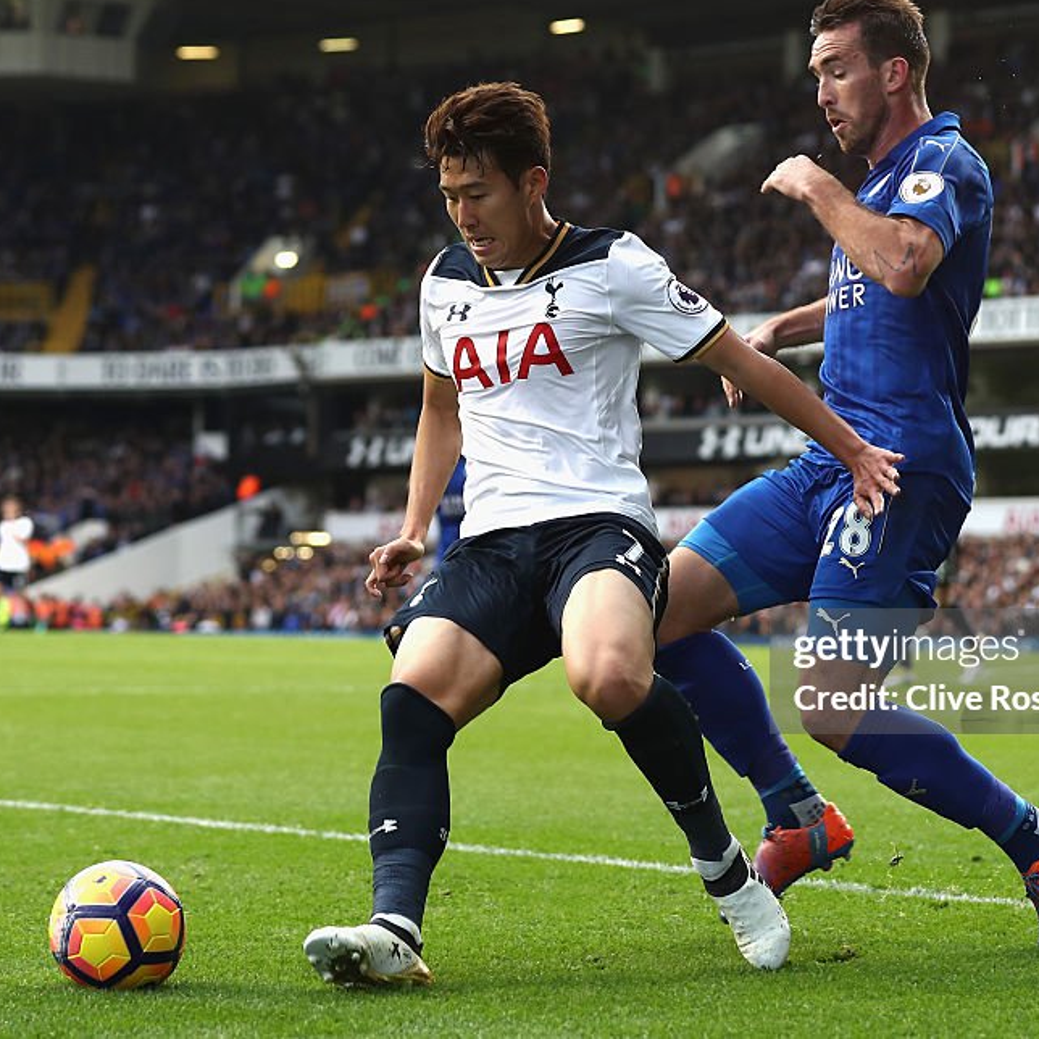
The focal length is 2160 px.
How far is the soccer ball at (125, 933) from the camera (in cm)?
464.1
